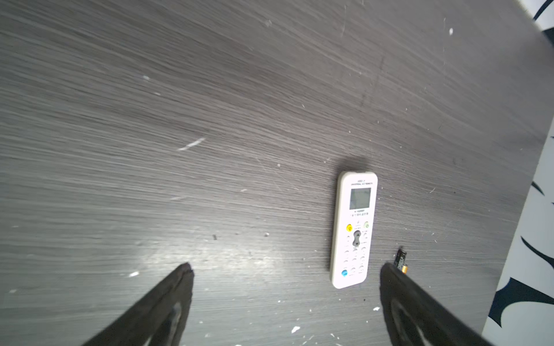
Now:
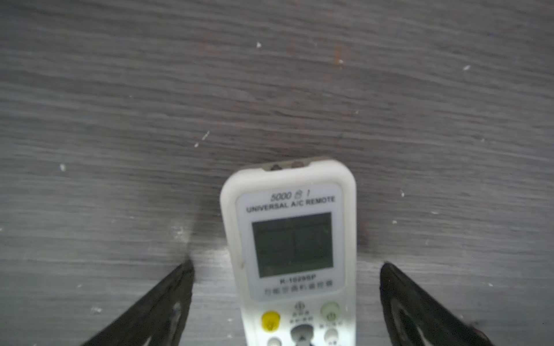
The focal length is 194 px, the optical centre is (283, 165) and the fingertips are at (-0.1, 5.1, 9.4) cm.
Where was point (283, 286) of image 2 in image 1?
[355, 213]
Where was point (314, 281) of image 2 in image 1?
[363, 212]
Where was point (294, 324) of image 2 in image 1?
[355, 229]
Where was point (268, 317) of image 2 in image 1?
[348, 226]
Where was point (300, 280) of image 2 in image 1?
[359, 211]
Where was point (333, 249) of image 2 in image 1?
[370, 201]
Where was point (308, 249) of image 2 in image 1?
[363, 200]
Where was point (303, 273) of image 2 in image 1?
[361, 209]
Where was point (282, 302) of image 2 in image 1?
[353, 220]
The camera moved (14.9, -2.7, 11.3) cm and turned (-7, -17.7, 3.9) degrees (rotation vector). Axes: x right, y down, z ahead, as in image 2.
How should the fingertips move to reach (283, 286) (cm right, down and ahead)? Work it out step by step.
Same point in image 1: (355, 213)
Lens distortion: small
Corrected for the turn = (355, 213) rotated by (7, 17.7, -3.9) degrees = (435, 187)
Disparity in x = 435 - 283 = 152 px
Pixels from centre = 435 - 283 = 152 px
Depth = (focal length * move right - pixels from centre * move ahead) / disparity = (194 * 14.9 - 152 * 11.3) / 152 = (2890.6 - 1717.6) / 152 = 1173 / 152 = 7.7 cm
Right of the camera ~ 0.0 cm
Down from the camera ~ 4.5 cm
Offset = (right, down, depth) - fingertips = (0.0, 4.5, 7.7) - (-0.1, 5.1, 9.4) = (0.1, -0.6, -1.7) cm
Would the fingertips close on that exact spot? maybe
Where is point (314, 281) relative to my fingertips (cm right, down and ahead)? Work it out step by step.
Same point in image 1: (363, 212)
Lens distortion: small
Corrected for the turn = (363, 212) rotated by (7, 17.7, -3.9) degrees = (446, 186)
Disparity in x = 446 - 314 = 132 px
Pixels from centre = 446 - 283 = 163 px
Depth = (focal length * move right - pixels from centre * move ahead) / disparity = (194 * 14.9 - 163 * 11.3) / 132 = (2890.6 - 1841.9) / 132 = 1048.7 / 132 = 7.9 cm
Right of the camera ~ 1.3 cm
Down from the camera ~ 4.5 cm
Offset = (right, down, depth) - fingertips = (1.3, 4.5, 7.9) - (-0.1, 5.1, 9.4) = (1.4, -0.6, -1.5) cm
Would the fingertips close on that exact spot? maybe
